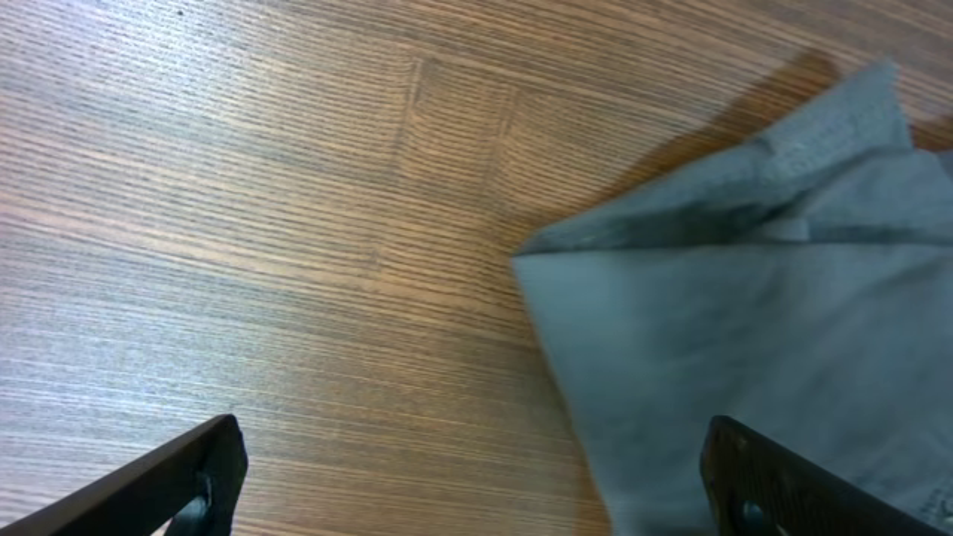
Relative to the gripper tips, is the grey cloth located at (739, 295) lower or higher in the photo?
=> Higher.
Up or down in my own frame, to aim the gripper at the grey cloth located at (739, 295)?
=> Down.
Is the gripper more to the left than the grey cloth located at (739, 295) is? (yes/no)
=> Yes.
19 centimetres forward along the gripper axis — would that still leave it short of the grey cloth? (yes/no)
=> No.
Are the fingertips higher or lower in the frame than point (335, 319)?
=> Lower.
